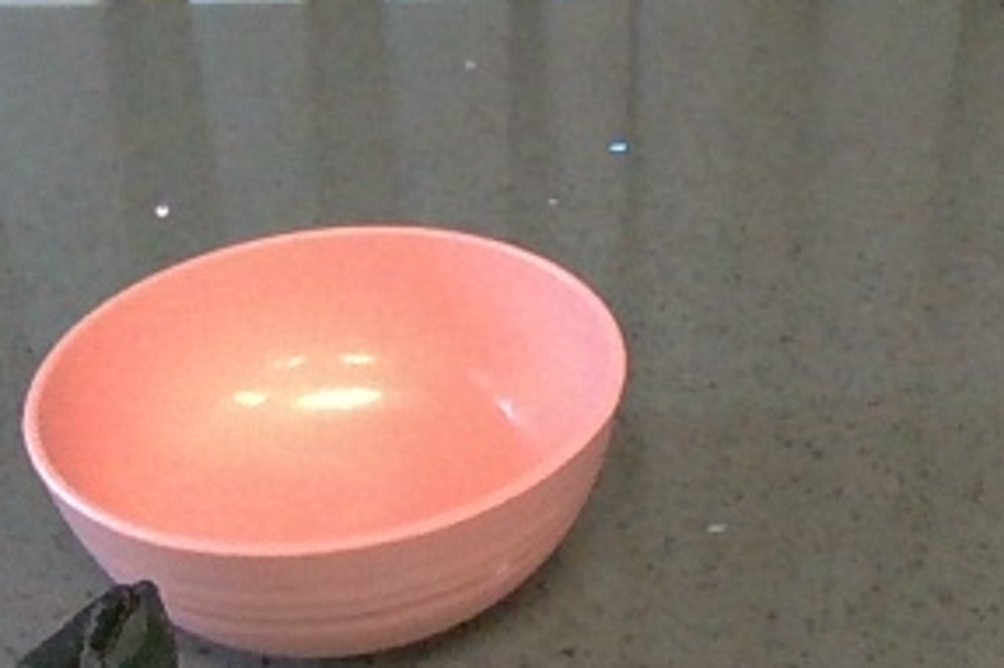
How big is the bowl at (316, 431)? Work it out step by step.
True size: about 12.0 cm
Edge pixels: (26, 442), (606, 442)
Size in the image = 606 - 26 = 580 px
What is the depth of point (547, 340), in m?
0.35
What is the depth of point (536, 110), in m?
0.60
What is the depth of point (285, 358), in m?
0.38
